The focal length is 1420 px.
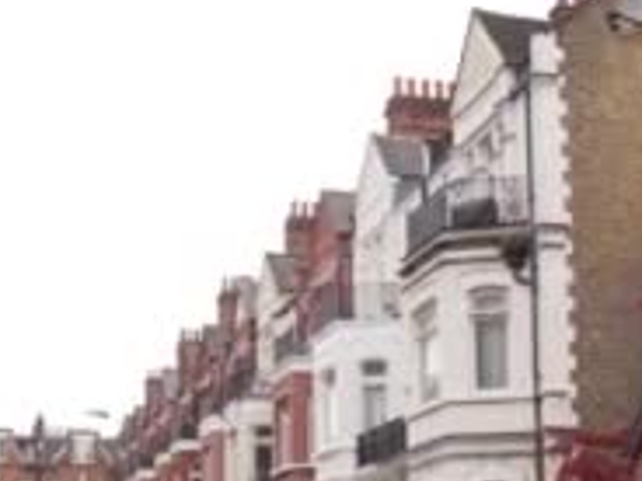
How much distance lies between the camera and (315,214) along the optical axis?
4471 cm

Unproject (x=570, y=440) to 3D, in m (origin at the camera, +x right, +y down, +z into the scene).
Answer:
(2.95, 2.38, 16.71)

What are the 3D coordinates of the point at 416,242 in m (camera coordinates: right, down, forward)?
(1.93, 0.06, 28.82)

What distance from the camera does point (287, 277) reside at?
46155mm

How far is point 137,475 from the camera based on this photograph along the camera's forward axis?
72603 millimetres

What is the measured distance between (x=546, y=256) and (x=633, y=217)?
1.87 m

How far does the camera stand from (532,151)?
86.2 feet

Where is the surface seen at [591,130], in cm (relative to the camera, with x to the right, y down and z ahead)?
(472, -189, 2525)

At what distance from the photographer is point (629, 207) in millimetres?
24911

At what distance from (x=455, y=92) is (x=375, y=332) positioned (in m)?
6.85

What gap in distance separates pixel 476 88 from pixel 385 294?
773cm

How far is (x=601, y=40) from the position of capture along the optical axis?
85.1 feet

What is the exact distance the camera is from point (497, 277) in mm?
26442

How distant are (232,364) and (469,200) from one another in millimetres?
26610

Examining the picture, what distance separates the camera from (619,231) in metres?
24.6

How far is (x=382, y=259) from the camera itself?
3547cm

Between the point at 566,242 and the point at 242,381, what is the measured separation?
24.7m
